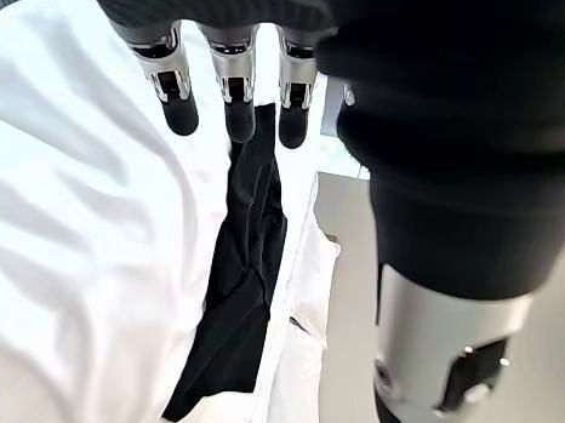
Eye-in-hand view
the point at (171,221) z-depth = 302 millimetres
the point at (468,376) z-depth = 66 millimetres
the point at (89,421) z-depth = 285 millimetres
